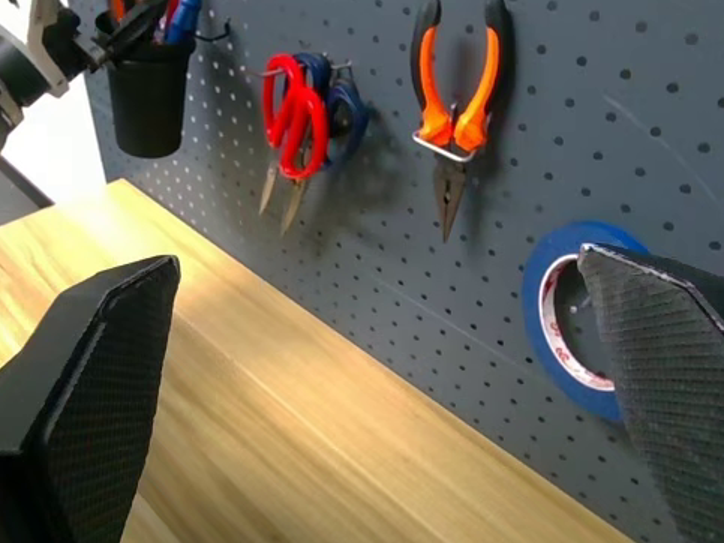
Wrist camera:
[request] The orange-and-black pliers located at (457, 140) doesn't move. Which way, right or left, does the black cup located at (147, 80) need to travel in the image to reach it?
[reply] right
[request] Does the black cup located at (147, 80) measure under 100 mm across? (yes/no)
[reply] yes
